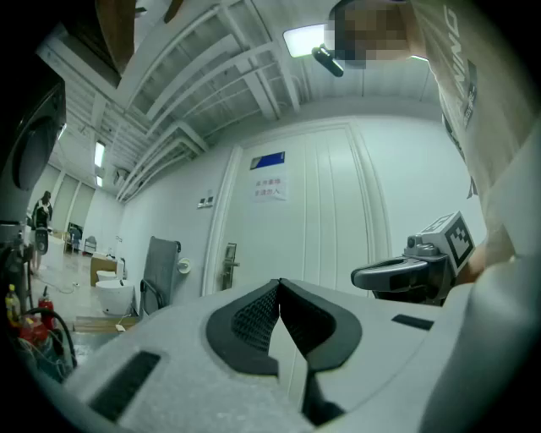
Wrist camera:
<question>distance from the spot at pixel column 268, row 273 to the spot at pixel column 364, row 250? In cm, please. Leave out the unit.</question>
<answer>50.3</answer>
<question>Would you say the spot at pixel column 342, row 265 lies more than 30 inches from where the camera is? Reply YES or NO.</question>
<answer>NO</answer>
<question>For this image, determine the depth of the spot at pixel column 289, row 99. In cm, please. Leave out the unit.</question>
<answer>97.3</answer>
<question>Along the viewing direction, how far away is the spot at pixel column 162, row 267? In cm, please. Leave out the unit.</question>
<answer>74.8</answer>
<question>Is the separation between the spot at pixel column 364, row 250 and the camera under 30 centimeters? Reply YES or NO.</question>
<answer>NO</answer>
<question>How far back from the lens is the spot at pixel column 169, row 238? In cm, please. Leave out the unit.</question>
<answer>113.2</answer>
